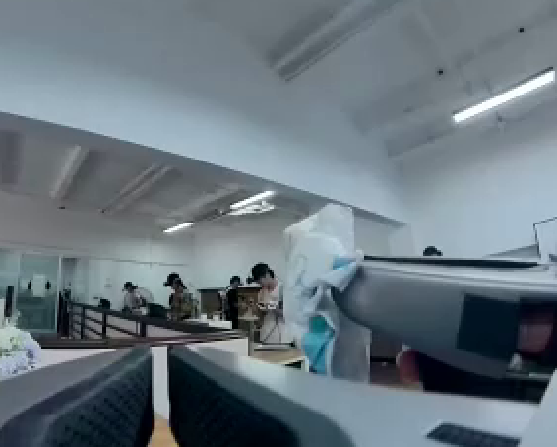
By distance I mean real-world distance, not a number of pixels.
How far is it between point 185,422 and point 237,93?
2635 millimetres

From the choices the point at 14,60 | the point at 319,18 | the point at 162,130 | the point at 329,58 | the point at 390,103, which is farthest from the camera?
the point at 390,103

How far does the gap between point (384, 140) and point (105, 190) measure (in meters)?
4.823

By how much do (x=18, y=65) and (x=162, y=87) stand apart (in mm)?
976

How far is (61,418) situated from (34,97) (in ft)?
5.778

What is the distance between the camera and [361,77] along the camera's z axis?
3.442 meters

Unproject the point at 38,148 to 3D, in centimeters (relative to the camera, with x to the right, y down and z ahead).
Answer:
(-335.3, -110.2, 320.8)

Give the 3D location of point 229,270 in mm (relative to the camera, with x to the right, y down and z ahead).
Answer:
(-911, 921, 5758)

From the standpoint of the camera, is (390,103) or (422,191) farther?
(422,191)

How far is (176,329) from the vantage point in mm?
2438

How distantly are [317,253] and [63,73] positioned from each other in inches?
73.92

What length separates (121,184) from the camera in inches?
184.44

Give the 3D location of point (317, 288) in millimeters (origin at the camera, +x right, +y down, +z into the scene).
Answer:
(18, 29, 139)

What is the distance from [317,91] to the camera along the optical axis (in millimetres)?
3557

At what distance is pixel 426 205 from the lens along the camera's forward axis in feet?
15.778

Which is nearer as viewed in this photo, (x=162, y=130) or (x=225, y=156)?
(x=162, y=130)

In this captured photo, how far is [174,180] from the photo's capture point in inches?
186.89

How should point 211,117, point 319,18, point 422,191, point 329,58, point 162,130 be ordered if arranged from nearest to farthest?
point 162,130 → point 211,117 → point 319,18 → point 329,58 → point 422,191

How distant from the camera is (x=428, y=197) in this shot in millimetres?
4807

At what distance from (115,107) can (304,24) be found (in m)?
2.080

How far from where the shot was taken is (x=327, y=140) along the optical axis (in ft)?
11.245

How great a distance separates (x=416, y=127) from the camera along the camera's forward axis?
178.10 inches

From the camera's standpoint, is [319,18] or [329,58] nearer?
[319,18]
